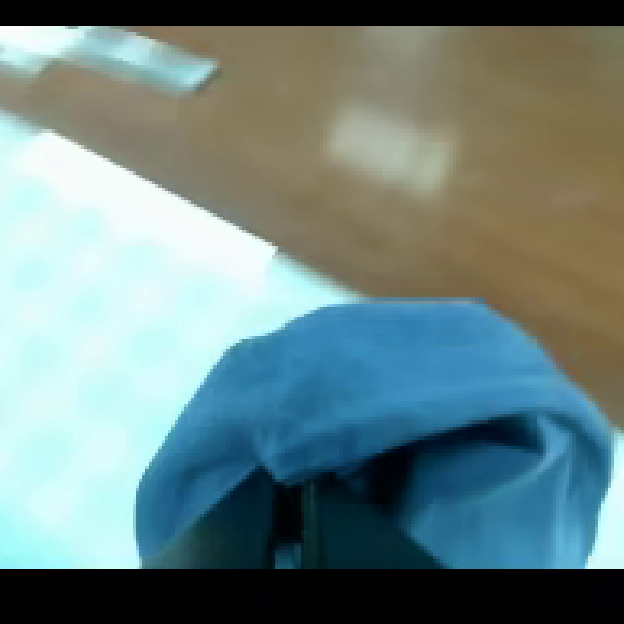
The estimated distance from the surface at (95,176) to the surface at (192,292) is 18.6 cm.
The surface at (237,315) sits 69.5 cm from the camera.
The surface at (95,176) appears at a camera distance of 78.2 cm.
